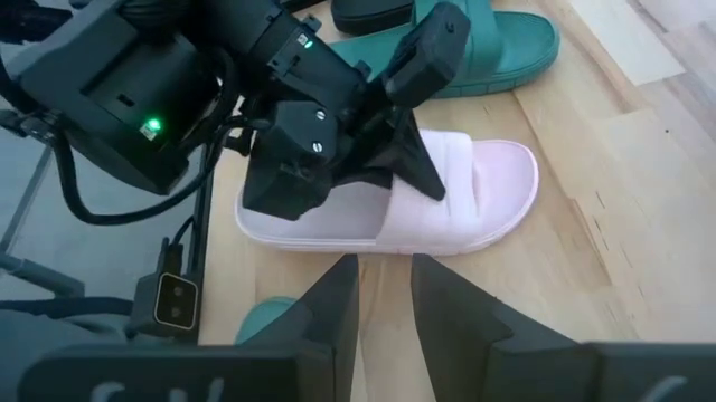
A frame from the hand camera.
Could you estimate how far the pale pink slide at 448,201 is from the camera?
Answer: Depth: 0.268 m.
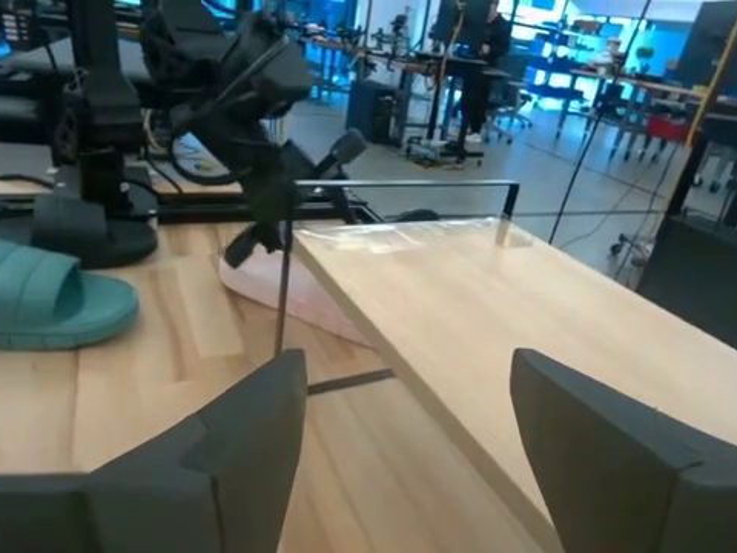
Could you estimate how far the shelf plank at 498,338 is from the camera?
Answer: Depth: 0.263 m.
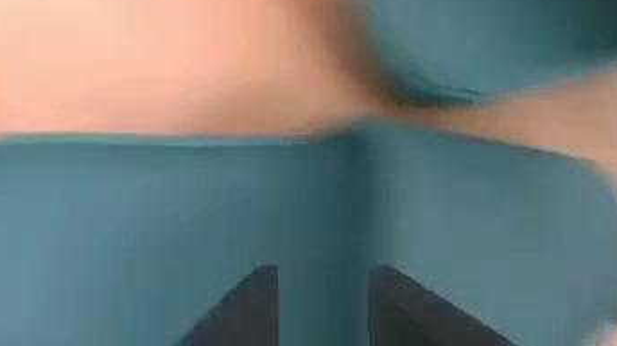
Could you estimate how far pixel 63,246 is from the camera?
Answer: Depth: 0.197 m.
